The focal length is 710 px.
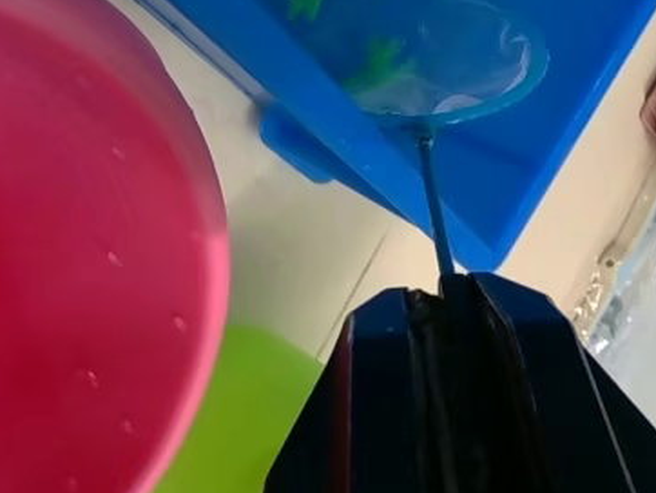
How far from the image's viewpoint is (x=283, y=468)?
0.065 m

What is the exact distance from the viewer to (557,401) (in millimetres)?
62

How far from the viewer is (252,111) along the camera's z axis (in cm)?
22.3

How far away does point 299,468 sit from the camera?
64 mm

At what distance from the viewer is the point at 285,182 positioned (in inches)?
9.88

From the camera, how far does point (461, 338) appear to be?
7.8cm

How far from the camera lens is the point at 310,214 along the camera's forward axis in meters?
0.268

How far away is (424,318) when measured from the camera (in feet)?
0.262

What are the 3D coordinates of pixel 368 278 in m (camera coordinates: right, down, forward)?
(0.018, 0.014, 0.312)

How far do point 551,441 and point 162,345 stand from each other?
9.1cm

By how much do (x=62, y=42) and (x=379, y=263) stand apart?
227 millimetres

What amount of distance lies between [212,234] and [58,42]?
39 millimetres

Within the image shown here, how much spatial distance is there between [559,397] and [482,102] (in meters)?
0.117

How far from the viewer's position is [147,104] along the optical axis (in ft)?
0.343

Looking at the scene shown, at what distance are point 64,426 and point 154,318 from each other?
3.0 centimetres

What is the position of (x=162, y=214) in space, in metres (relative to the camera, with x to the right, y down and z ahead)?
(-0.028, -0.005, 0.123)

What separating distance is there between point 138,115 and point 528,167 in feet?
0.516

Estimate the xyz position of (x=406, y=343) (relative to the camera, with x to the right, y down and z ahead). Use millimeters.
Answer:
(8, 10, 72)
